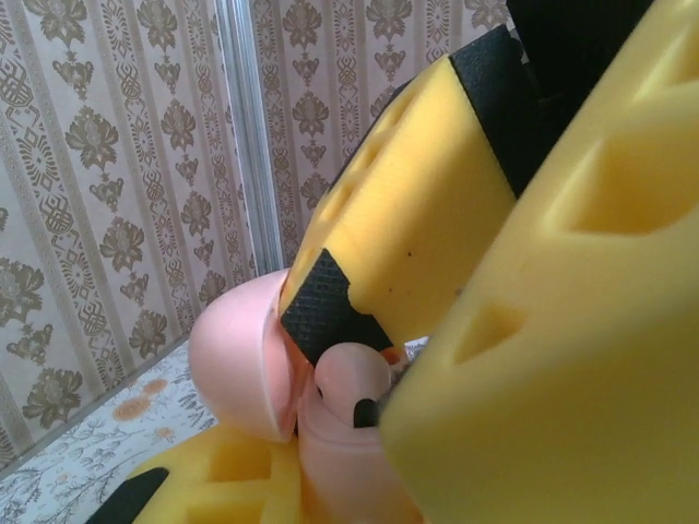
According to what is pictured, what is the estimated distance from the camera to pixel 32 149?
44.3cm

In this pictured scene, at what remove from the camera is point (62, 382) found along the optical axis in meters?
0.496

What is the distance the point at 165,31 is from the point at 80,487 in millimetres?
564

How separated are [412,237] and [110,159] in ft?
1.825

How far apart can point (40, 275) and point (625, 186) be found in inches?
22.21

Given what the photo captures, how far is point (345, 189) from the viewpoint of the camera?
94mm

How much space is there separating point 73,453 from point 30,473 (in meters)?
0.037

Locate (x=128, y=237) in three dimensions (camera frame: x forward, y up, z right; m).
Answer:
(0.562, 0.034, -0.299)

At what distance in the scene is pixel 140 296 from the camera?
587 millimetres

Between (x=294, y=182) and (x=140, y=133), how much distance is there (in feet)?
0.903

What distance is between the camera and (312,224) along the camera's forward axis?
0.320ft

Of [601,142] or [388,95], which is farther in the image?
[388,95]

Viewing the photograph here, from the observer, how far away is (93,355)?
0.530m

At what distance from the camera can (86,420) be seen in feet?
1.567

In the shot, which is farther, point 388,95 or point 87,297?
point 388,95

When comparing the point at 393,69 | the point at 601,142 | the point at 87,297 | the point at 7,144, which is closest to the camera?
the point at 601,142

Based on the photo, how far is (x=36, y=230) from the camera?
1.489 feet

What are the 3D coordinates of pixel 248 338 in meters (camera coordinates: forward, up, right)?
(0.060, -0.011, -0.015)

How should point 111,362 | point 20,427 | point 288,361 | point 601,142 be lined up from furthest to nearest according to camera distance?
point 111,362, point 20,427, point 288,361, point 601,142

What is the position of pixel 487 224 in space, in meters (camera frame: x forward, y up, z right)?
(0.092, 0.008, 0.029)

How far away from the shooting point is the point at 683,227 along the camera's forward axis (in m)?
0.031

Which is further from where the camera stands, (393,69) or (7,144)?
(393,69)
